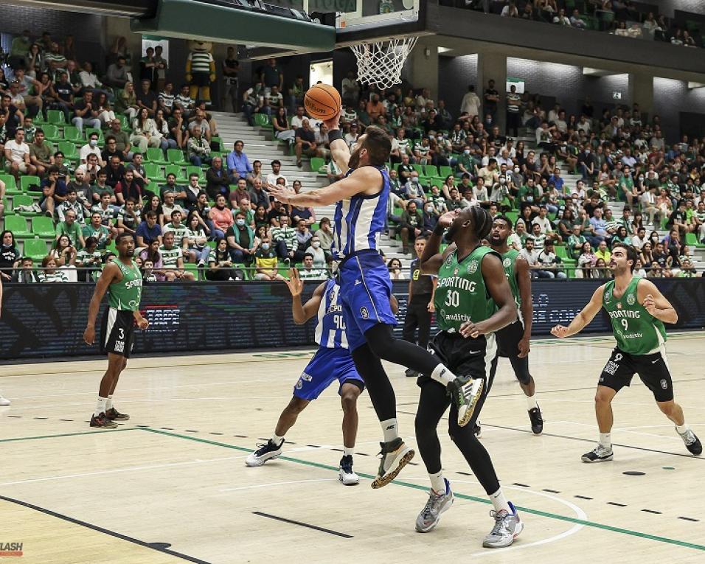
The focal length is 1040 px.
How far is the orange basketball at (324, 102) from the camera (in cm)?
755.1
